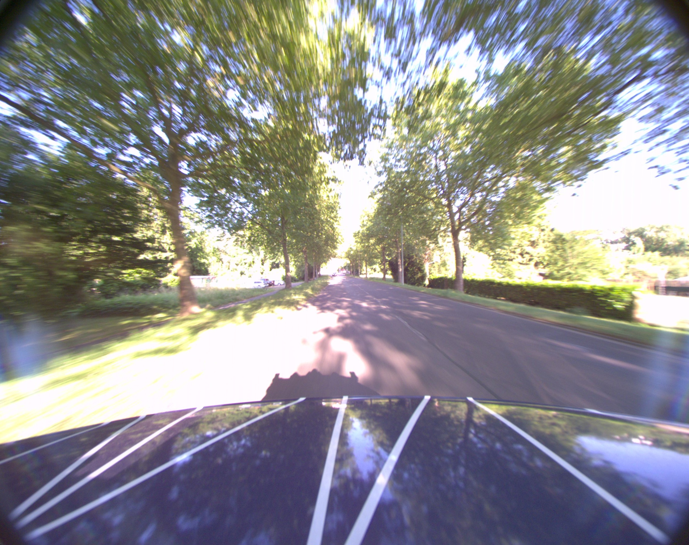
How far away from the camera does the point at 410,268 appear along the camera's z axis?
4505cm

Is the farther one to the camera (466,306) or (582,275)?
(582,275)

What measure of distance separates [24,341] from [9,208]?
19.7ft

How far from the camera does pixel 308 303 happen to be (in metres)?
13.8

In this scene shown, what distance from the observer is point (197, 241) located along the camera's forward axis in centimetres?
5130

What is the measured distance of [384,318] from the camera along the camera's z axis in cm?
870

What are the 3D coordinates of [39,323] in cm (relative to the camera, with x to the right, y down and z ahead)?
(-1429, 225, 1129)

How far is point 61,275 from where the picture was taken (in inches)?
427

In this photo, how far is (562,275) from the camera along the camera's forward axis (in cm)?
2245

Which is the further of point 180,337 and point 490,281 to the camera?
point 490,281

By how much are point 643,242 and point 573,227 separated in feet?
309

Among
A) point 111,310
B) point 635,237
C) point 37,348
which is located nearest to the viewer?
point 37,348

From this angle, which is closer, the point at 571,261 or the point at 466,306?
the point at 466,306

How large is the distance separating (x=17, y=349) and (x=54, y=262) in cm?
380

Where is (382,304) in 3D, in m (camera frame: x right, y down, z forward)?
(1.89, 1.51, 12.56)

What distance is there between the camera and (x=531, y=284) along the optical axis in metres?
18.0

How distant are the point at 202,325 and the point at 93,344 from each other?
637cm

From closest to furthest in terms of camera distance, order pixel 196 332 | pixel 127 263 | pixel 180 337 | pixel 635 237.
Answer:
pixel 180 337 < pixel 196 332 < pixel 127 263 < pixel 635 237

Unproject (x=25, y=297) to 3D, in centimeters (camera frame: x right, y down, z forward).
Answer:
(-1395, 98, 1053)

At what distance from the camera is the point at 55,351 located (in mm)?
9178

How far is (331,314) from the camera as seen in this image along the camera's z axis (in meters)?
10.1

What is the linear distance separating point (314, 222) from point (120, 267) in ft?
53.8

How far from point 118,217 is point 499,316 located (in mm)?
19418
